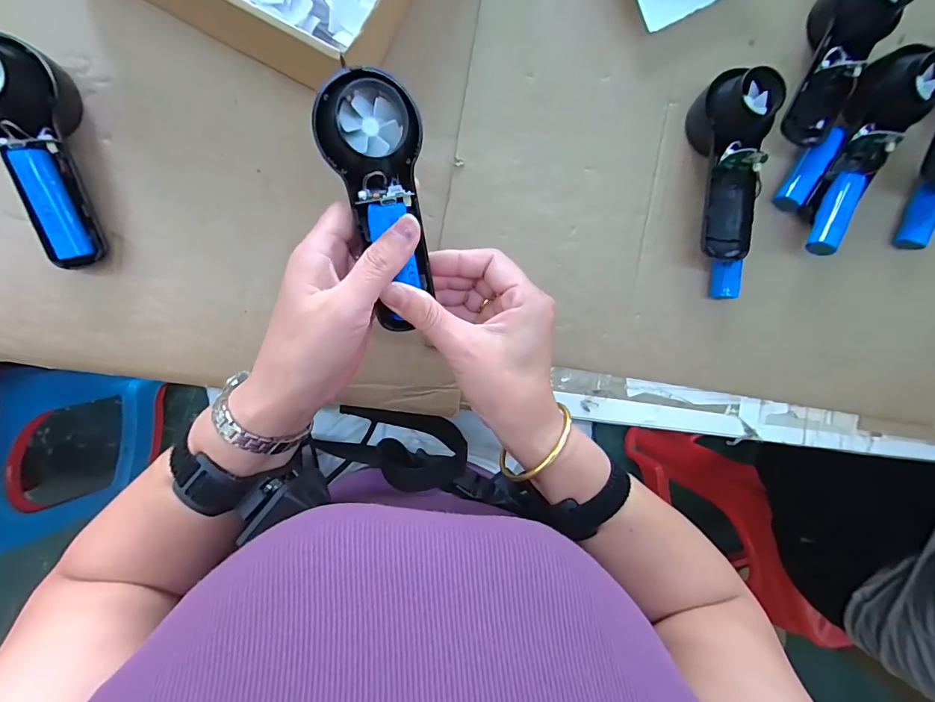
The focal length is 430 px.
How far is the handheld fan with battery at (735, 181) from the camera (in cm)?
36.0
